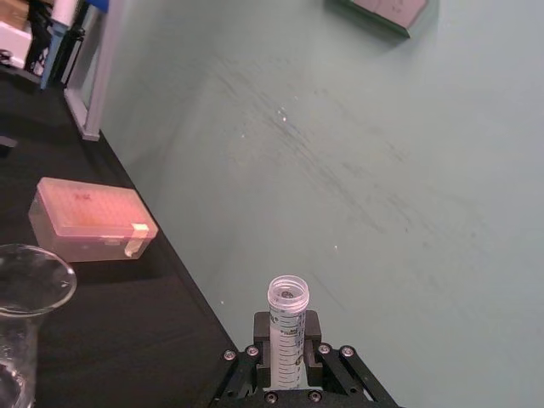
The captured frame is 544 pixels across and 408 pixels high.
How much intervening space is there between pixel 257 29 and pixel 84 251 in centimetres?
78.3

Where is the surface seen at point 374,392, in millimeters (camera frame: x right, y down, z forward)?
(35, 63, 111)

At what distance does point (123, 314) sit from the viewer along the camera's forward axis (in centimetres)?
36.3

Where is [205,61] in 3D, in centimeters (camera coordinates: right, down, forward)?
(-20.2, -44.2, 102.9)

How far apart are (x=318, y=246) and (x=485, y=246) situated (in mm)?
327

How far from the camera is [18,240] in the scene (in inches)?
14.06

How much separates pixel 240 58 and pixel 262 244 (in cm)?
52.8

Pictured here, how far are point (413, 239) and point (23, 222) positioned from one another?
2.053 ft

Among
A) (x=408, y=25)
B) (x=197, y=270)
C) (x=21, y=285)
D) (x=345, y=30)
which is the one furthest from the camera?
(x=197, y=270)

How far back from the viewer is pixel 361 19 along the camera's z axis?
747 mm

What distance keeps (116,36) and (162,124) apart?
59.5 centimetres

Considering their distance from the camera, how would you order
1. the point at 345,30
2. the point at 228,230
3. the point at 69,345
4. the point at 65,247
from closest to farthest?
the point at 69,345 < the point at 65,247 < the point at 345,30 < the point at 228,230

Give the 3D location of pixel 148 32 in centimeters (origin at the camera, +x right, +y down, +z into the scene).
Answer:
(-44.9, -63.2, 121.8)

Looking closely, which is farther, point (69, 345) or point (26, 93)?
point (26, 93)

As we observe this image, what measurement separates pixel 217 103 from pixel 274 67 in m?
0.21

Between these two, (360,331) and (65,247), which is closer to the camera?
(65,247)

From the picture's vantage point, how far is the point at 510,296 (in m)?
0.56

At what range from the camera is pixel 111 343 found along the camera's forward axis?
0.33 metres

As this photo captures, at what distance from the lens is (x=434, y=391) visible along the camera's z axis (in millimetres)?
613

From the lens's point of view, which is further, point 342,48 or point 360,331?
point 342,48

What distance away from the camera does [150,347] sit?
35.0 centimetres

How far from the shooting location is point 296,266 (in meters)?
0.80

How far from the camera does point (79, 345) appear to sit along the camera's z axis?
0.31 meters
